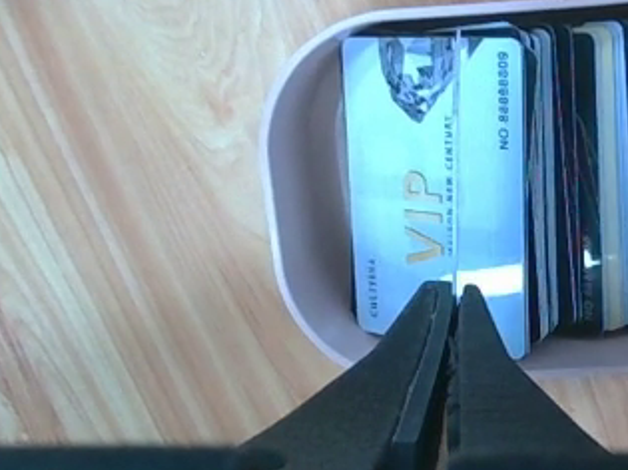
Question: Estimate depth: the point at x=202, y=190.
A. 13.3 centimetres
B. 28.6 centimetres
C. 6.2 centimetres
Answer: B.

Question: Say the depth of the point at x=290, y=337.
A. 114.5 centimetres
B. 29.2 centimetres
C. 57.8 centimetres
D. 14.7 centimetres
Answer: B.

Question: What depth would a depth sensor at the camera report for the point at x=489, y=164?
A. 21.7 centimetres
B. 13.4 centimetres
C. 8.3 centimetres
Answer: A.

